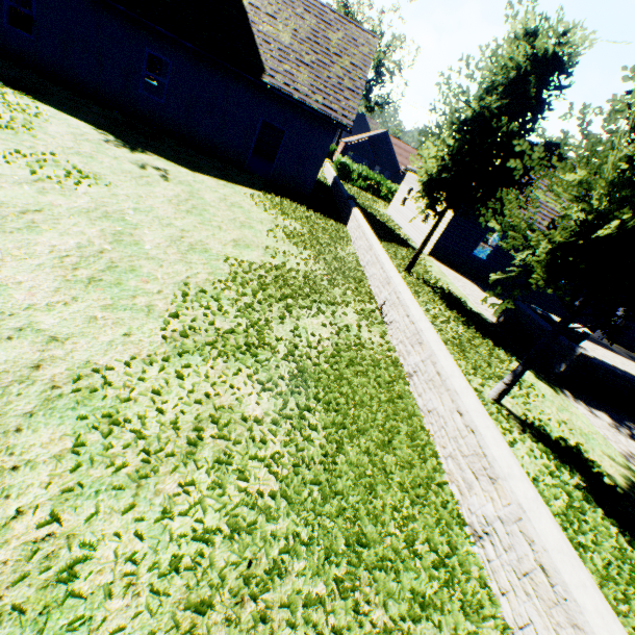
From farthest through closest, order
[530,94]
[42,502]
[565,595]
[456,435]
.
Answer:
[530,94], [456,435], [565,595], [42,502]

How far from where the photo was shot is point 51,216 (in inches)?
198

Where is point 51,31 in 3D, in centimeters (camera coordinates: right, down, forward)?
(-1023, -1099, 1265)

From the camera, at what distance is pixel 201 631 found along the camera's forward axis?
2.01 metres

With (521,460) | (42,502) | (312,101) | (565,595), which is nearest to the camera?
(42,502)

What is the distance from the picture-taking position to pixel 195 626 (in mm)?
2006

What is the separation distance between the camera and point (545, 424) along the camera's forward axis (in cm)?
660

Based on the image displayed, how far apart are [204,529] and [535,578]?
2.72m

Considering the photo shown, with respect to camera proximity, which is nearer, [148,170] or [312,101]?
[148,170]

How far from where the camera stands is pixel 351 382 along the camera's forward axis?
4.77 metres

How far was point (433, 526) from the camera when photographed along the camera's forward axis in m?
3.34

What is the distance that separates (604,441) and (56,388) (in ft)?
31.9

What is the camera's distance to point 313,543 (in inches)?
107

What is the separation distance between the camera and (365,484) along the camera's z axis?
3399mm

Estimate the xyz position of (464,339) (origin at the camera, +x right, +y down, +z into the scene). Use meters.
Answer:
(3.80, 0.58, 8.67)

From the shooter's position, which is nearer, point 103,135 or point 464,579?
point 464,579

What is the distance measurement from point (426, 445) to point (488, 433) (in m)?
0.88

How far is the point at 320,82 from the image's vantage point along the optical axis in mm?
14559

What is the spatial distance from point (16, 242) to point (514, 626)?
6.65m

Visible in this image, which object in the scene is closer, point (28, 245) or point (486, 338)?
point (28, 245)

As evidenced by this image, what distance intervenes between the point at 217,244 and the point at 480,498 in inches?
241

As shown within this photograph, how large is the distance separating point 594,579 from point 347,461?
314 cm

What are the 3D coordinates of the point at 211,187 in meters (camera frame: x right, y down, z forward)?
(-3.27, -4.00, 10.23)
